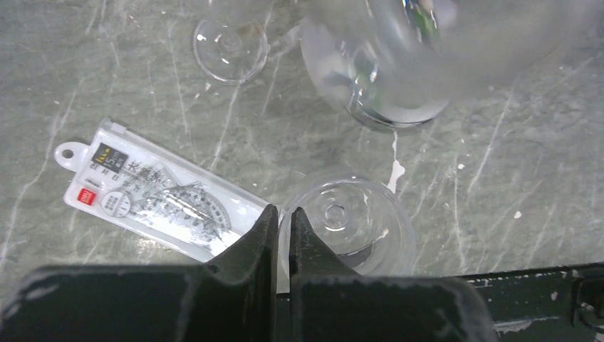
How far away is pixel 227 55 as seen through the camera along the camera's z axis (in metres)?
0.282

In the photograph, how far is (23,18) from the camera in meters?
0.247

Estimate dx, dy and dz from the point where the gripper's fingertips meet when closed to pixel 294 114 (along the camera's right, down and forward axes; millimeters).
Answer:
(0, -75, 153)

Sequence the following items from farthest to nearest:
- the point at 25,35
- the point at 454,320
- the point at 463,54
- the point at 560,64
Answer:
the point at 560,64, the point at 463,54, the point at 25,35, the point at 454,320

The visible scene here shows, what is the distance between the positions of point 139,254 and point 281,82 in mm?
214

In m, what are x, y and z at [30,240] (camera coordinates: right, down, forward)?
(-0.240, 0.060, 0.270)

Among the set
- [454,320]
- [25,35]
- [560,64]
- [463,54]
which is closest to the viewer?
[454,320]

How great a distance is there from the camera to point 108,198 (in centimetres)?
27.3

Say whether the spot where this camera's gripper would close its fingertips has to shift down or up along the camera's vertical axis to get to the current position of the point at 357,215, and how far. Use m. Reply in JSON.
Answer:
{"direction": "down", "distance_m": 0.027}

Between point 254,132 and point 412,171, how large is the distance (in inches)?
6.96

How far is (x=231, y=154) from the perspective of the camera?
296 millimetres

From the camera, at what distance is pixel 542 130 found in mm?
367

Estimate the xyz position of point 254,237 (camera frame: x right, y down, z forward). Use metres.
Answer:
(-0.015, 0.021, 0.098)

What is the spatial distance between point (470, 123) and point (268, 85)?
0.754ft

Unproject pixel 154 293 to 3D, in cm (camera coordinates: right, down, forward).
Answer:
(-1.5, 1.3, 3.2)

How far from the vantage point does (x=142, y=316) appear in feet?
0.100

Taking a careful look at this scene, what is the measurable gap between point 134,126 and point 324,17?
0.205 metres

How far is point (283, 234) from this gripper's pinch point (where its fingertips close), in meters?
0.047

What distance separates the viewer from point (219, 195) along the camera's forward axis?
11.69 inches

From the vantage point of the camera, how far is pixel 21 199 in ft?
0.866

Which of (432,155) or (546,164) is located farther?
(546,164)

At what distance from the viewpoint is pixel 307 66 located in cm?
29.9

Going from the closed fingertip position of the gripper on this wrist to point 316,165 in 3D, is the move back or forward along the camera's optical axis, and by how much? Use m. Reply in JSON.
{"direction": "forward", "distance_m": 0.165}

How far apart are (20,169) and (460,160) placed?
0.432 metres

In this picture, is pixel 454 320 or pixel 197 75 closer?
pixel 454 320

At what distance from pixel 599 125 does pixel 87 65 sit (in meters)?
0.574
